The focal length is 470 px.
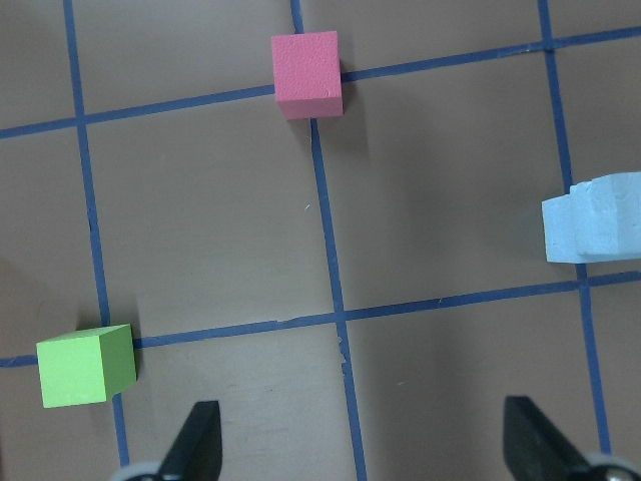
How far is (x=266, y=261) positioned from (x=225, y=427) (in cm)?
18.0

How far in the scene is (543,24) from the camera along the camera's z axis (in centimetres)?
45.5

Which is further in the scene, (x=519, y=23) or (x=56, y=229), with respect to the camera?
(x=56, y=229)

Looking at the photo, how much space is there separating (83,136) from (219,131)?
0.474 feet

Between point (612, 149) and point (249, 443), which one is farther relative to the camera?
point (249, 443)

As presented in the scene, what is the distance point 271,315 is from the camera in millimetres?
486

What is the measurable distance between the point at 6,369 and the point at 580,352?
60.1cm

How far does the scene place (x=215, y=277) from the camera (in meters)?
0.49

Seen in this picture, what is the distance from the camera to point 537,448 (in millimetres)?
117

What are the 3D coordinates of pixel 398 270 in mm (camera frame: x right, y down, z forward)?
(70, 31, 476)

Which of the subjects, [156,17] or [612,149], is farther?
[156,17]

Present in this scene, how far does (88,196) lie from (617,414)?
1.925 feet

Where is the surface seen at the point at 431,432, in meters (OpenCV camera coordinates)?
(0.105, 0.197, 0.479)

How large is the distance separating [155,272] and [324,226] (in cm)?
18.3

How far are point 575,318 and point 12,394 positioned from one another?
59.5 cm

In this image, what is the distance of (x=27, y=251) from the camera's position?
49.7cm

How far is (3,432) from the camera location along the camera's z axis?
0.51 m

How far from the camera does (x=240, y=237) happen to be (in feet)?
1.59

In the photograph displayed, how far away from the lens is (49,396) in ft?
1.43

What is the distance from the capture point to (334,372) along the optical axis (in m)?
0.48

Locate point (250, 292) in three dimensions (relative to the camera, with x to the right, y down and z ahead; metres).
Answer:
(-0.081, 0.054, 0.487)
